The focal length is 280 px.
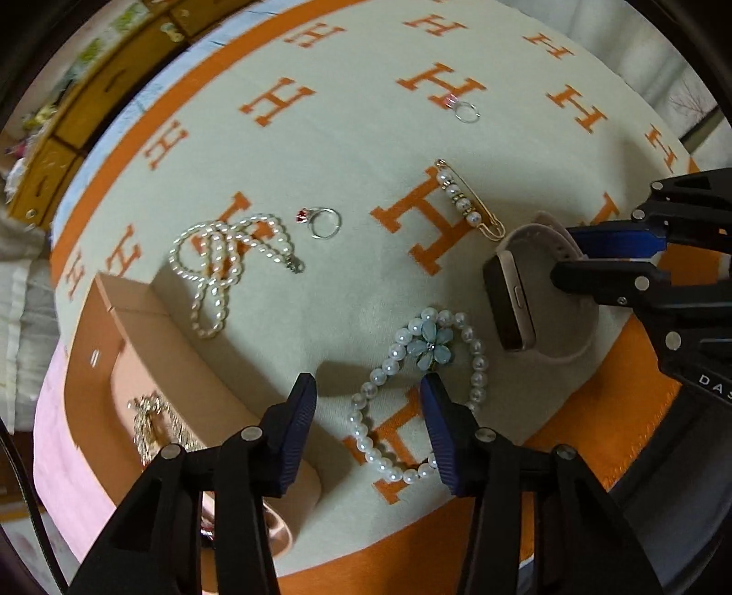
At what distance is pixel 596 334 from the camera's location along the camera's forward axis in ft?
0.374

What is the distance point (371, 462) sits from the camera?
12.5 centimetres

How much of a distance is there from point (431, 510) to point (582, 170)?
8.72 inches

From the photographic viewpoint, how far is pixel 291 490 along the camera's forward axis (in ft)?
0.329

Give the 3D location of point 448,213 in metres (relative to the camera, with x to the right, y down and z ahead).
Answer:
(0.042, -0.049, 0.132)

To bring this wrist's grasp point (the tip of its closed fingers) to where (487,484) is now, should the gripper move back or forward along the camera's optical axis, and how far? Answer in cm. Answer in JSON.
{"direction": "back", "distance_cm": 7.4}

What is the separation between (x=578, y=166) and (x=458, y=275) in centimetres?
12.0

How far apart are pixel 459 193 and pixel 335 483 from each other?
0.532ft

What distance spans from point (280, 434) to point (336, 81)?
216mm

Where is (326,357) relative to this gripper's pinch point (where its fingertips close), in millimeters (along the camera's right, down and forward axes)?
(-18, -12, 2)

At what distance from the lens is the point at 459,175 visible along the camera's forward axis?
0.133 metres

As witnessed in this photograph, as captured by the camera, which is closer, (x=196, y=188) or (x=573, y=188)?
(x=573, y=188)

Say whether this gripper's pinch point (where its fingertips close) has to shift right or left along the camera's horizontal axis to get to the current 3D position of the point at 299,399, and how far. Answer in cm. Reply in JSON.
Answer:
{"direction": "left", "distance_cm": 2.3}

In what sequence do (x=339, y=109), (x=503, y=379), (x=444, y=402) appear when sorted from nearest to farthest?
(x=444, y=402) → (x=503, y=379) → (x=339, y=109)

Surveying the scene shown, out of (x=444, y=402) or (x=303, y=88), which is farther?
(x=303, y=88)

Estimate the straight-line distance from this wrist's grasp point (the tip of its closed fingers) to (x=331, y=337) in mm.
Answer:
27

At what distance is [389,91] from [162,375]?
21.0cm

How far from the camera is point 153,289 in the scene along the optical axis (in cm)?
15.3

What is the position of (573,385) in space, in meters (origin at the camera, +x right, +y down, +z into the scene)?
(0.109, 0.039, 0.114)

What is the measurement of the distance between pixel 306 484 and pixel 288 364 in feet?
0.197

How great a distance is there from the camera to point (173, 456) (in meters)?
0.062

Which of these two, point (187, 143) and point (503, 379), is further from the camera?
point (187, 143)

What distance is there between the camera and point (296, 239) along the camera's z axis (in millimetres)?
141

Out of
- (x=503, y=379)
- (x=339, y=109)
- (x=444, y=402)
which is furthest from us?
(x=339, y=109)

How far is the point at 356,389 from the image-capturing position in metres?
0.130

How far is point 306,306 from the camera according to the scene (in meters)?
0.137

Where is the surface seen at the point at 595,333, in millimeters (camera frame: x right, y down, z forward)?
(125, 12, 114)
